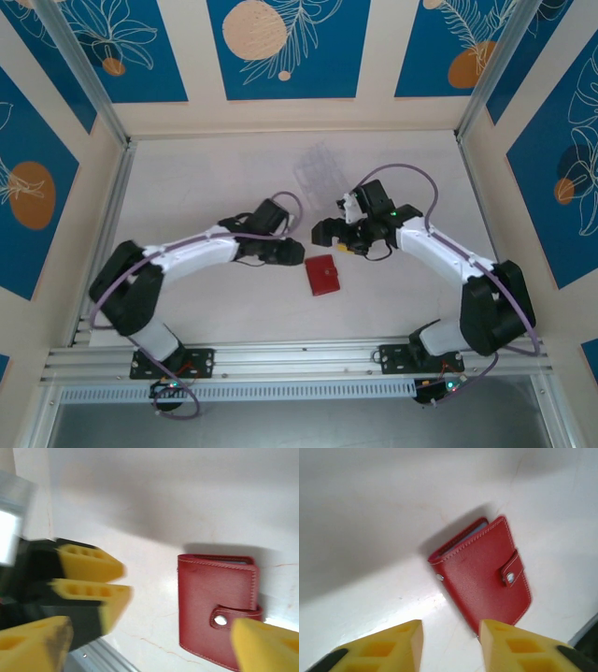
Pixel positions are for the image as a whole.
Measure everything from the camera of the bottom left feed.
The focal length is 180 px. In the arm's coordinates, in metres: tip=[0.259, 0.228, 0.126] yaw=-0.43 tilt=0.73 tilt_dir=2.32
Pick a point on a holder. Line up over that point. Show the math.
Holder: at (217, 606)
Where the gripper would land: (217, 581)
Gap right in the image ≈ 0.002 m
Gap up in the image ≈ -0.024 m
Image right, in the arm's axes = (cos(yaw), sin(yaw)) = (cos(-0.43), sin(-0.43)) = (0.909, -0.417)
Image up, in the arm's axes = (-sin(yaw), cos(yaw)) = (0.417, 0.909)
Move = gap right * image right + gap up * image up = 0.002 * (0.909, -0.417) + (-0.024) * (0.417, 0.909) = (-0.008, -0.023) m
Goal = tip + move = (0.259, 0.228) + (-0.008, -0.023) = (0.251, 0.205) m
Length of the move = sqrt((-0.008)^2 + (-0.023)^2) = 0.024 m
Lined up before the move (within 0.02 m)? 0.024 >= 0.02, so no
